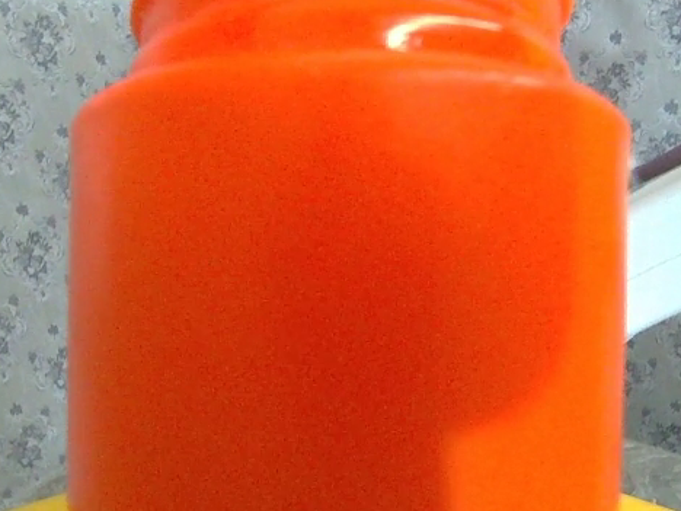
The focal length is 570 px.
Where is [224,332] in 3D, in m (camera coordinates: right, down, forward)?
(-0.009, 0.006, 0.046)

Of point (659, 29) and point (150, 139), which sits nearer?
point (150, 139)

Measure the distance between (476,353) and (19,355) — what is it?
2.040ft

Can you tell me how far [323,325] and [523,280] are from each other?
0.056 ft

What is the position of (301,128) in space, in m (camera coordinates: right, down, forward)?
(-0.003, -0.010, 0.045)

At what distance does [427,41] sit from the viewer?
5.1 centimetres

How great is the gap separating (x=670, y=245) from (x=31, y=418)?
59.9 centimetres

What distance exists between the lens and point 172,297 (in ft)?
0.155

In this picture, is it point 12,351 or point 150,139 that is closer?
point 150,139

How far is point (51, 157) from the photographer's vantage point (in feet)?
1.852

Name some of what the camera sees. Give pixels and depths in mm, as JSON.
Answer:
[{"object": "orange bottle", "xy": [347, 325], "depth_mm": 45}]

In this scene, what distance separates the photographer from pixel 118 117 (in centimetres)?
5.0

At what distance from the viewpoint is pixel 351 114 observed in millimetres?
45

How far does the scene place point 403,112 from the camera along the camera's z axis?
1.79 inches

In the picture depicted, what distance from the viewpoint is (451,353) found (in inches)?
1.79

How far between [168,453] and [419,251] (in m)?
0.027

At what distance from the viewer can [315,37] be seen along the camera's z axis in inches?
1.96
